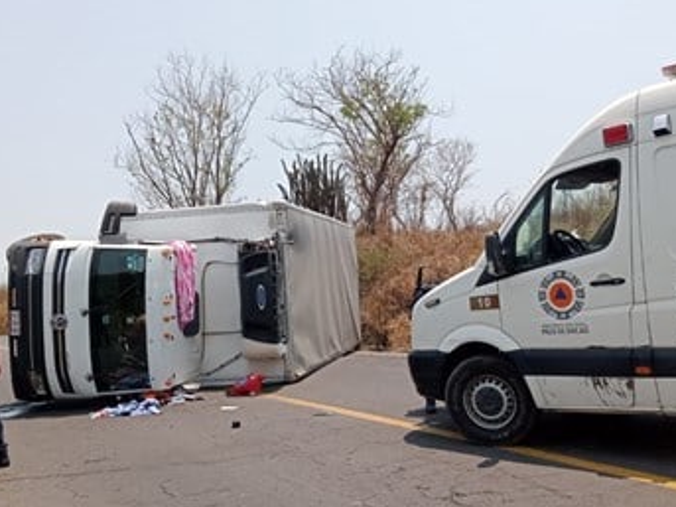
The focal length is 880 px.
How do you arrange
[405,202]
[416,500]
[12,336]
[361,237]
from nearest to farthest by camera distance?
[416,500] → [12,336] → [361,237] → [405,202]

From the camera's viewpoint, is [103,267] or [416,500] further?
[103,267]

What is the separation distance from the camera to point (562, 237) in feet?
23.3

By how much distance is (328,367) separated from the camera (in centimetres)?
1440

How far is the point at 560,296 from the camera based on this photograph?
22.8 ft

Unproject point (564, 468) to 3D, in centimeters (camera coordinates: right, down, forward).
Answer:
(166, 158, 654)

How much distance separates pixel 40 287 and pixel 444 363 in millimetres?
5672

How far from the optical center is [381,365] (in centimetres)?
1419

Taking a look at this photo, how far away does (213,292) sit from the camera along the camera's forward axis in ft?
41.5

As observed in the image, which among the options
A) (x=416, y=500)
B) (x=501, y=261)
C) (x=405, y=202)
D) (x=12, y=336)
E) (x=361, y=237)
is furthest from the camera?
(x=405, y=202)

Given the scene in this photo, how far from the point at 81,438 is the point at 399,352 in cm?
848

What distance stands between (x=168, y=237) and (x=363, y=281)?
7945 mm

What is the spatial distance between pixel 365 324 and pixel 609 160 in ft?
39.7

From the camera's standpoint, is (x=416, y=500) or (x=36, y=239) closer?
(x=416, y=500)

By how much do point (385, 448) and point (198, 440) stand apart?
2.02 meters

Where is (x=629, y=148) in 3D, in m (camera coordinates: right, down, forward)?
(2.15, -0.77, 6.63)

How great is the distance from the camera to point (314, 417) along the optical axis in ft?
31.1

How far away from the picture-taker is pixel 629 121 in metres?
6.67

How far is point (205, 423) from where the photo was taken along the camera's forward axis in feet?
31.4

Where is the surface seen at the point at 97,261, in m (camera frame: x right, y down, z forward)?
(-3.09, 0.10, 11.08)

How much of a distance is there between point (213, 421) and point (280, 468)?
9.04 feet

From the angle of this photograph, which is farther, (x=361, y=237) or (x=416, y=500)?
(x=361, y=237)

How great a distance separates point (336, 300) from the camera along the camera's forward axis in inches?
606
